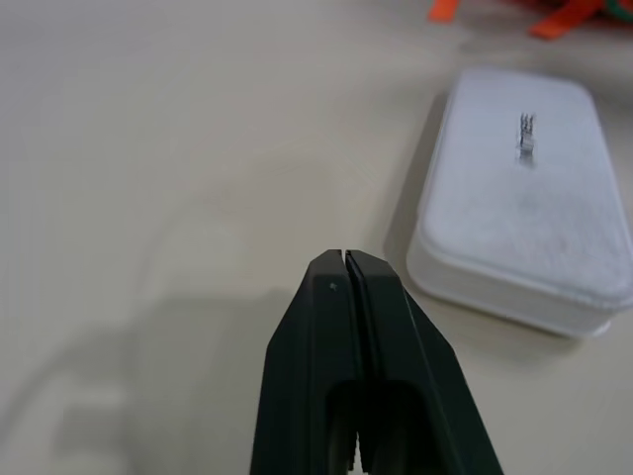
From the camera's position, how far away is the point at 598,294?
12.8 cm

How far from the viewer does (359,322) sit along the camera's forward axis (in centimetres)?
6.7

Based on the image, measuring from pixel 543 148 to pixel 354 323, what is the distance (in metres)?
0.16

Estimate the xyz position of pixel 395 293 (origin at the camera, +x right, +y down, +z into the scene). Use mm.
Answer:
(14, 10, 71)

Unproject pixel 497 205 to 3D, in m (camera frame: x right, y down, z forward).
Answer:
(0.070, -0.013, 0.151)

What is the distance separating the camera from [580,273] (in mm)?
132

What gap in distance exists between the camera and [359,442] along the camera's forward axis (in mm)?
66

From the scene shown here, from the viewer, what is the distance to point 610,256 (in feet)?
0.45

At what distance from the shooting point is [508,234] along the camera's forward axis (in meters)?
0.14

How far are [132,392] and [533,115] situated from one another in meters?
0.22

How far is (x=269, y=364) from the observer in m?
0.06

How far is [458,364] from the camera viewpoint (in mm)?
63

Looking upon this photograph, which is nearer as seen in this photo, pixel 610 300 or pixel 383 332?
pixel 383 332

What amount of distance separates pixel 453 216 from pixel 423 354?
0.10 meters

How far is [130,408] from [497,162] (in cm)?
17.6

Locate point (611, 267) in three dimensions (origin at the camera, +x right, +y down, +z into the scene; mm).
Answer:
(103, 10, 134)

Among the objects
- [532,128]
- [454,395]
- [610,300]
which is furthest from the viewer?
[532,128]

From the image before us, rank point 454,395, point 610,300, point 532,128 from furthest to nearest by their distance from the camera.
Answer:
point 532,128 > point 610,300 > point 454,395

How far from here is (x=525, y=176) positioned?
16.3 cm
